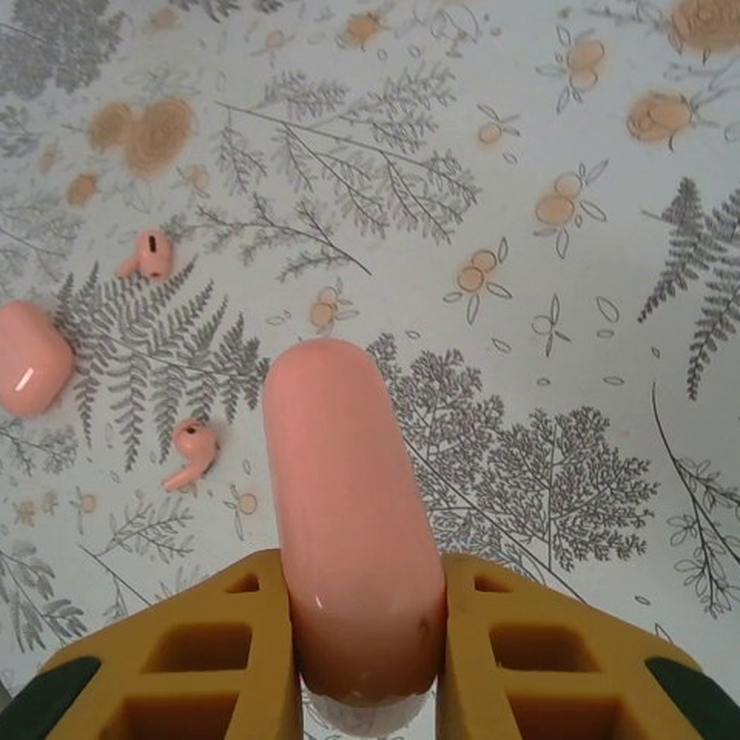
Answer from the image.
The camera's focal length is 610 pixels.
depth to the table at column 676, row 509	0.173 m
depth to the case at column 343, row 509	0.080 m
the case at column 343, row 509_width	0.020 m
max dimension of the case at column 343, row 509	0.054 m
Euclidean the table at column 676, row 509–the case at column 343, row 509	0.133 m
